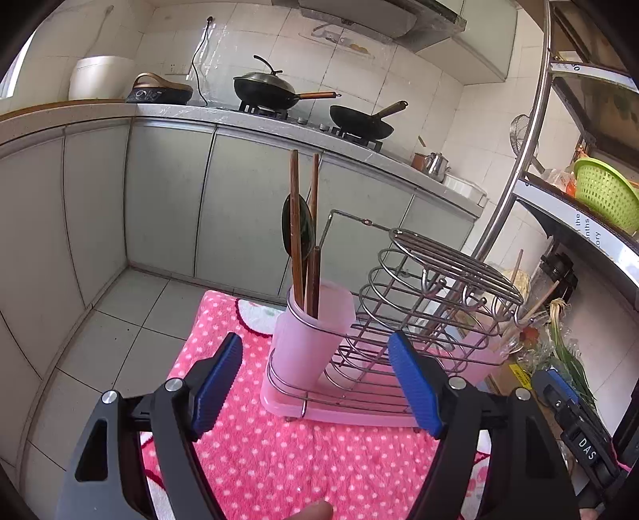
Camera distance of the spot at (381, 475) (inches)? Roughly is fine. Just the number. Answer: 9
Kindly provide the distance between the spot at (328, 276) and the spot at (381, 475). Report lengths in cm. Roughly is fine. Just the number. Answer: 89
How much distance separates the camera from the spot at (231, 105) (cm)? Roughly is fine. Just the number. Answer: 108
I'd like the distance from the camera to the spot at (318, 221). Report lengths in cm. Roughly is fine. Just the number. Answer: 93
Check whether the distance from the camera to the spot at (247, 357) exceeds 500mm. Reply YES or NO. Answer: NO.
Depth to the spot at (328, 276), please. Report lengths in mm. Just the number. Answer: 1073
